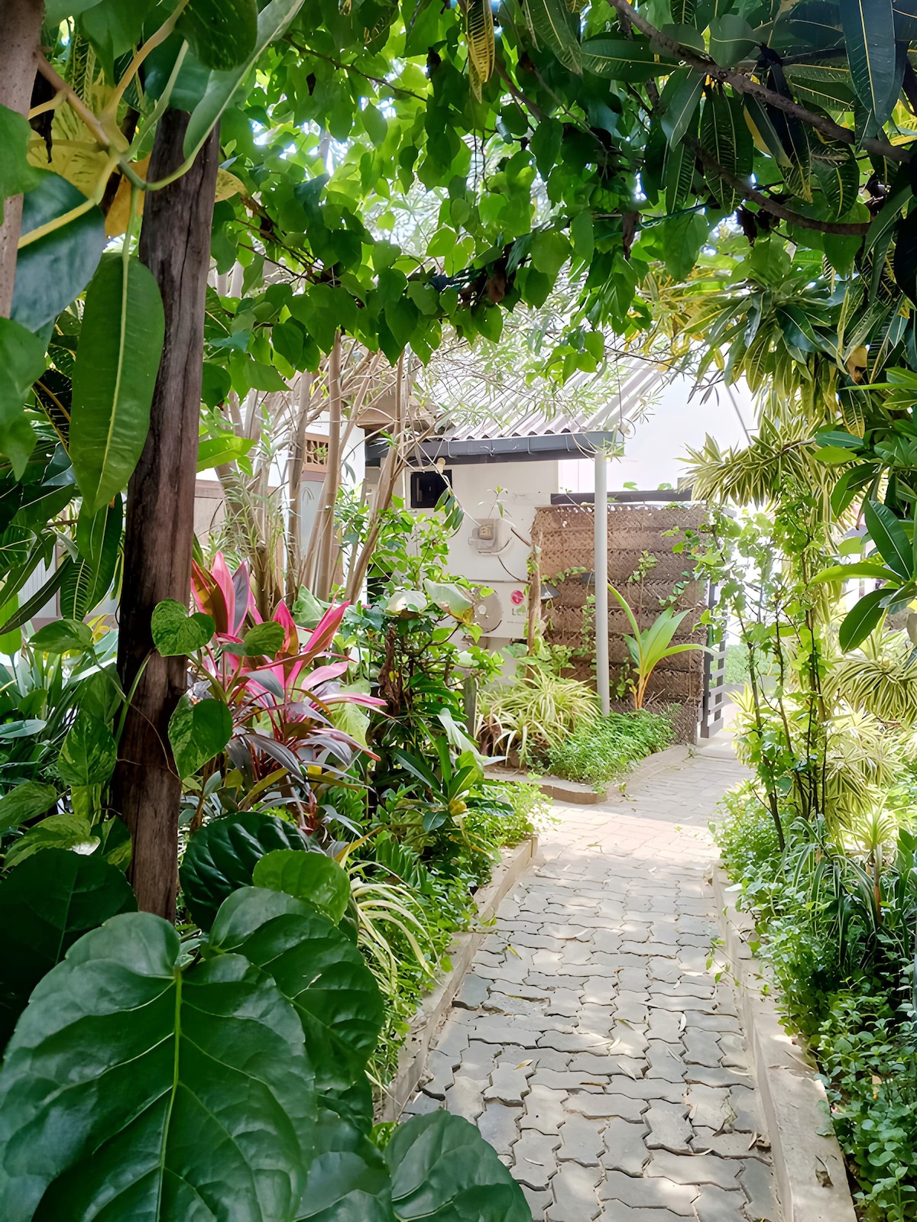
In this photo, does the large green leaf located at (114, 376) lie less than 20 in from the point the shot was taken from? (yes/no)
No.

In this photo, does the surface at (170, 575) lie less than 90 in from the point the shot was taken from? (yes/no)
Yes.

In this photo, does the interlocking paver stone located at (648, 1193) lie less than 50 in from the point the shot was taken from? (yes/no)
No.

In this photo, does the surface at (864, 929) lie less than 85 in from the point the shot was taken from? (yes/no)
No.

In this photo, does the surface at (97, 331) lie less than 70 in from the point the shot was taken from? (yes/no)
Yes.

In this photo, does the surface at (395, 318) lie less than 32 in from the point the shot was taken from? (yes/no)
No.

